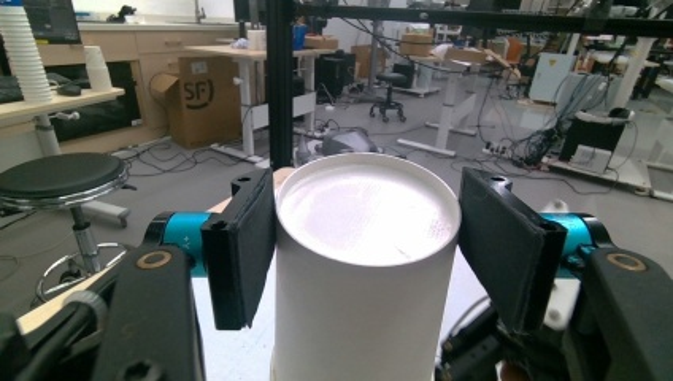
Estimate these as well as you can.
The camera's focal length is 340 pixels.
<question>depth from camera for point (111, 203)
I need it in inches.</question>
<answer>69.4in</answer>
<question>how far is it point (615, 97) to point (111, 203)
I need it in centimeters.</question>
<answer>345.3cm</answer>
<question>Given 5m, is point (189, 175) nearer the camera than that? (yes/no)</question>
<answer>yes</answer>
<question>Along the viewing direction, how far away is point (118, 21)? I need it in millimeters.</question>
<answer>2359mm</answer>
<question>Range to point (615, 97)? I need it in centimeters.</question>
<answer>257.4cm</answer>
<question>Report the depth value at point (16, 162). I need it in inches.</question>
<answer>58.7in</answer>
